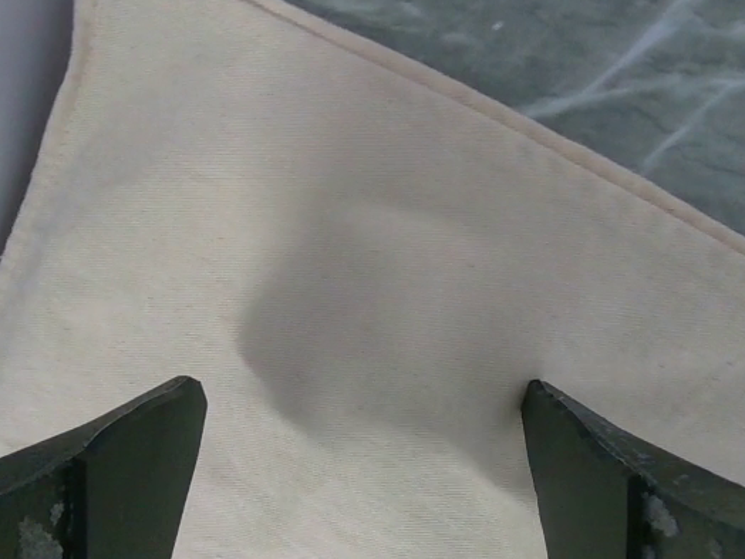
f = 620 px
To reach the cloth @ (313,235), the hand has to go left.
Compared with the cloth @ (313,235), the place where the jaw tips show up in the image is lower.
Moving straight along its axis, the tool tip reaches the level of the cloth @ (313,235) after 0.034 m.
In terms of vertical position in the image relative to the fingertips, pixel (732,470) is further down.
